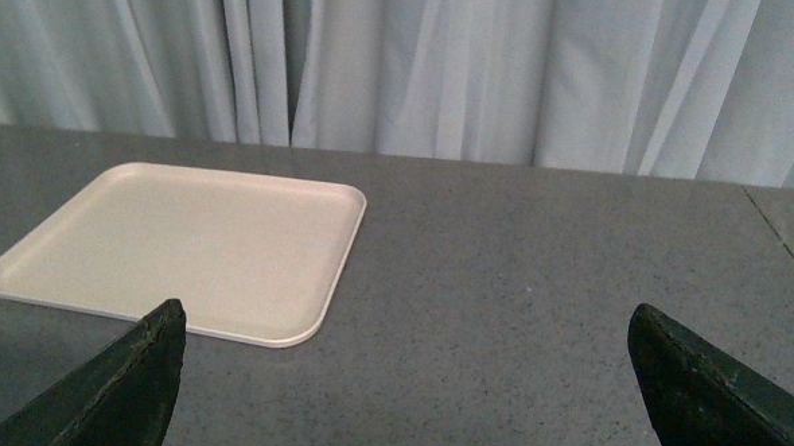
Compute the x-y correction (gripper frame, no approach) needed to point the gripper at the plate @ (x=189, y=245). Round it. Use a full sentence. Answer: To line the gripper up with the plate @ (x=189, y=245) in its own frame, it should move 18 cm left and 23 cm down.
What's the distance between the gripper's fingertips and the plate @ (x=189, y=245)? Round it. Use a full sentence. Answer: From the end effector fingertips to the plate @ (x=189, y=245) it is 45 cm.
